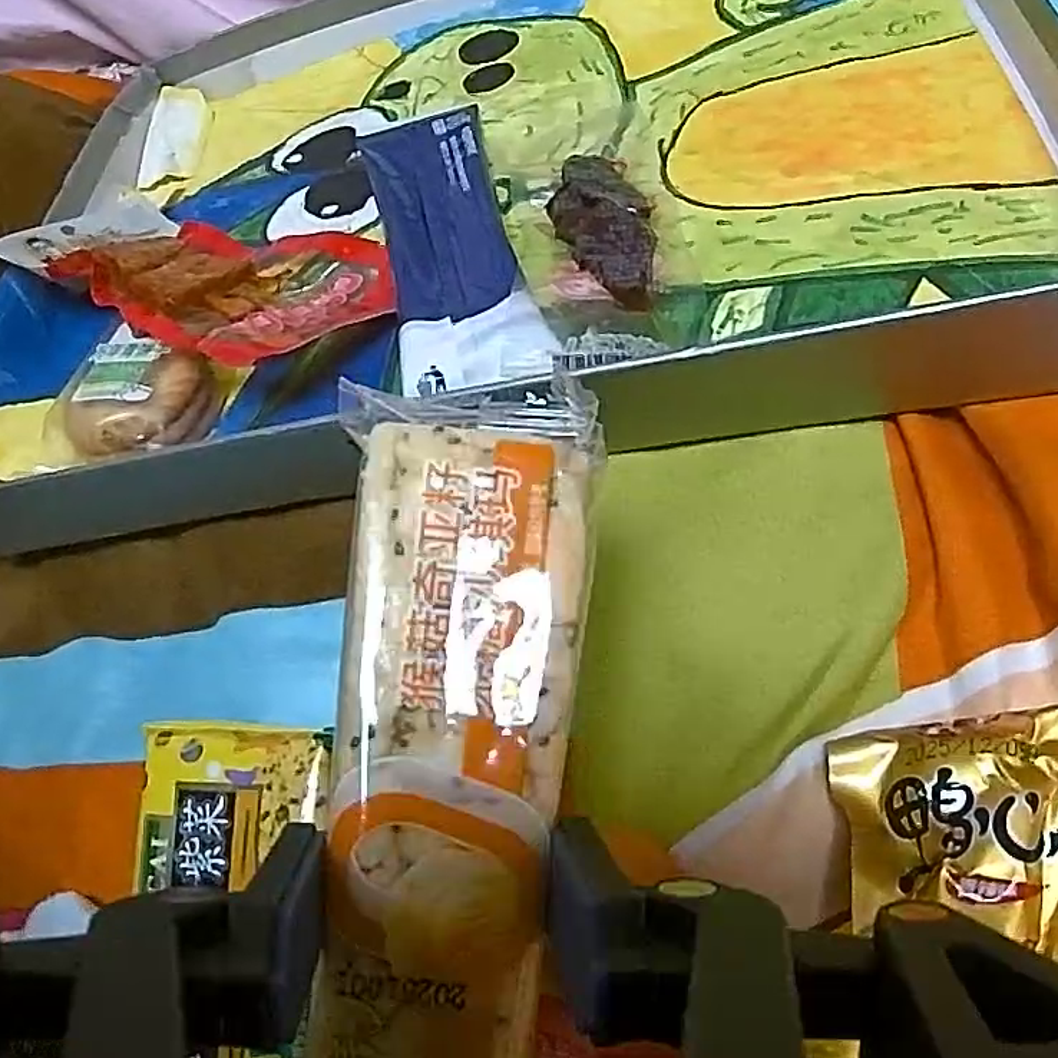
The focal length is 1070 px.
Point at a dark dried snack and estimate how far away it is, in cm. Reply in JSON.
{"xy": [605, 228], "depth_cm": 27.5}
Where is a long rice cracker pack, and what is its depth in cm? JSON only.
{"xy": [462, 630], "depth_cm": 14.0}
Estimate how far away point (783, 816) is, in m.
0.21
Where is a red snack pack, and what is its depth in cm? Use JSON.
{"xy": [225, 286], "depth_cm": 33.0}
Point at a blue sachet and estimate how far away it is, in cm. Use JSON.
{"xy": [448, 242], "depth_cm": 29.8}
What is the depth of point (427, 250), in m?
0.30
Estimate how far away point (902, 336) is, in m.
0.20
